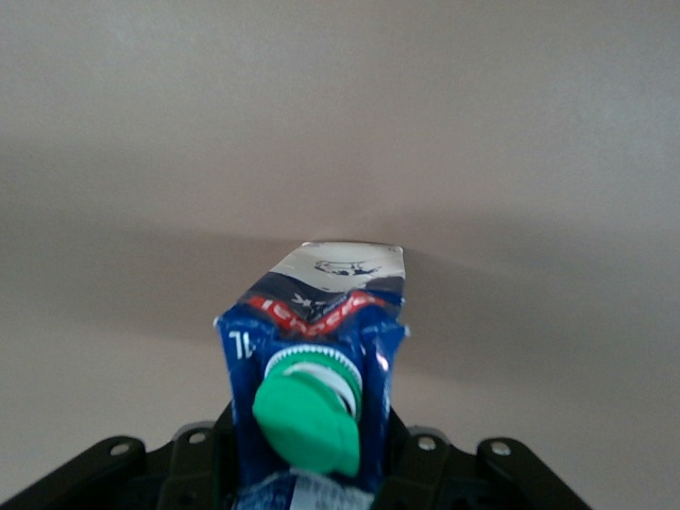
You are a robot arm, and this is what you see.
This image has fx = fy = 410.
how far the spot at pixel (305, 488) from the green cap at pixel (309, 421)
Use a full sentence.

A straight line from the spot at pixel (305, 488) to the green cap at pixel (309, 421) would be 2.3 centimeters long.

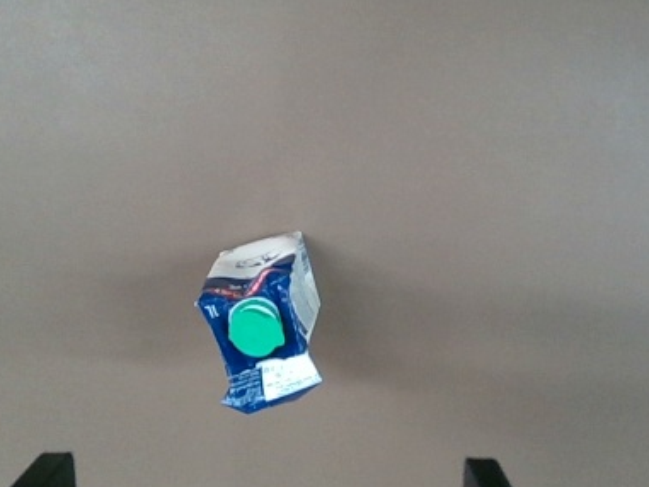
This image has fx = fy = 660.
how far the spot at pixel (329, 203) from the milk at pixel (261, 324)
Use a full sentence.

A straight line from the spot at pixel (329, 203) to the milk at pixel (261, 324) would be 20.6 centimeters long.

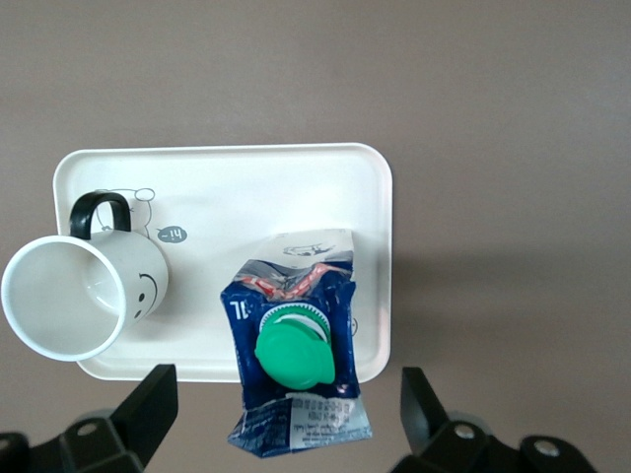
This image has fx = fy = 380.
how far the spot at pixel (451, 153) from the milk at pixel (295, 341)
Use a full sentence.

A straight line from the spot at pixel (451, 153) to the milk at pixel (295, 341) would be 23.9 centimeters long.

